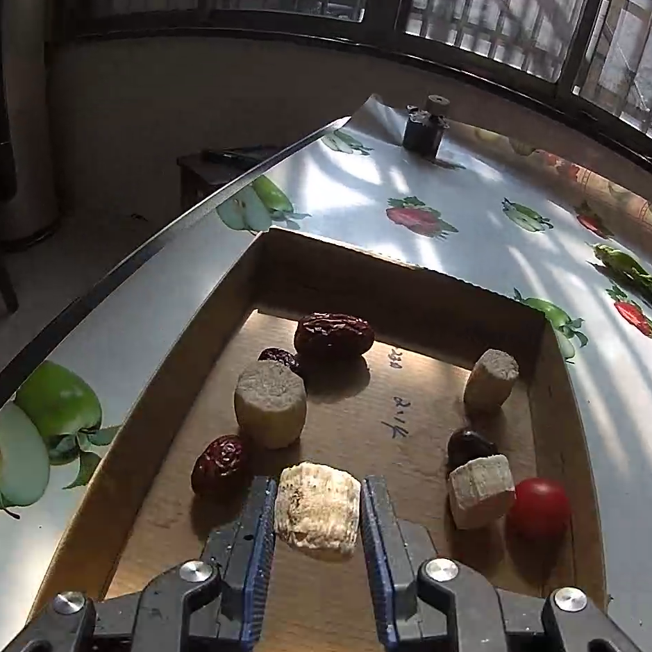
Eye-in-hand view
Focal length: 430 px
Query: Could you tell me the width of the dark fruit near [221, 467]? (in inches) Reply in plain English.
Result: Close to 0.9 in.
Query: What's the depth to the dark fruit near [221, 467]? (in inches) Reply in plain English.
Result: 6.6 in or so.
Query: Camera-to-red cherry tomato near [541, 508] range? (in inches) Reply in plain English.
Result: 6.8 in or so.
